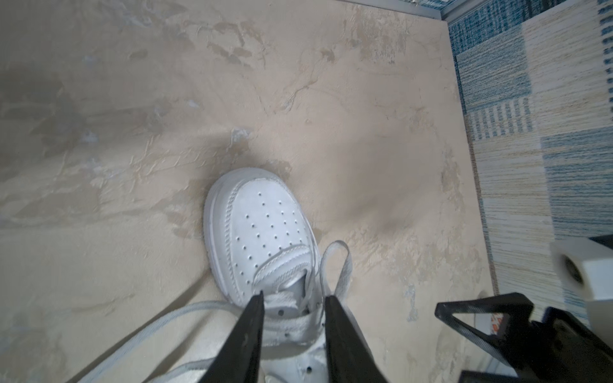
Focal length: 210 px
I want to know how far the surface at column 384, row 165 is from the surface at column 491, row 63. 394 mm.
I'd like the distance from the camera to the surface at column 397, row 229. 336 mm.
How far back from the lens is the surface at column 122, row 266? 161 mm.
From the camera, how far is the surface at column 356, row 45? 308 mm.
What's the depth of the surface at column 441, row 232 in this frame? 405 mm.
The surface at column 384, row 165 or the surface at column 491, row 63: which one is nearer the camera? The surface at column 384, row 165.
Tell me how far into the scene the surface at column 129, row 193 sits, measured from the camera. 166 mm.
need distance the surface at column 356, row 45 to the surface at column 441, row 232 347 mm.
